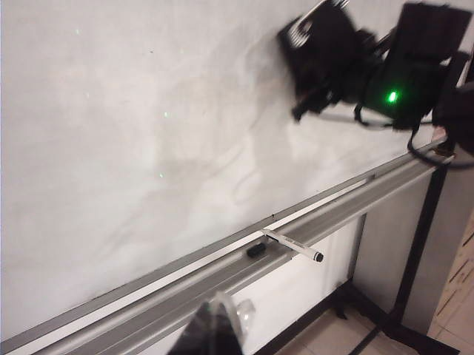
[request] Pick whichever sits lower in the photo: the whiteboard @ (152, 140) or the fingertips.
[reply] The fingertips
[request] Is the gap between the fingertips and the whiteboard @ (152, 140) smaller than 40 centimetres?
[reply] Yep
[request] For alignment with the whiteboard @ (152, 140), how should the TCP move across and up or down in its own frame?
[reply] Left: 10.0 centimetres, down: 7.3 centimetres
